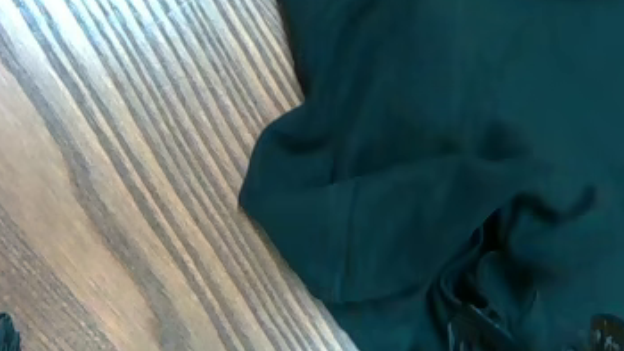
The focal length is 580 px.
Q1. I need to know: is the spot at pixel column 291, row 335 over 22 cm from the camera? Reply YES or NO.
A1. YES

Q2. I need to know: is the spot at pixel column 437, row 97 over 10 cm from the camera? Reply YES or NO.
A2. YES

Q3. I need to know: is the spot at pixel column 567, row 284 over 72 cm from the camera? Reply YES or NO.
A3. NO

Q4. I need to know: is the spot at pixel column 122, row 326 over 20 cm from the camera? Reply YES or NO.
A4. YES

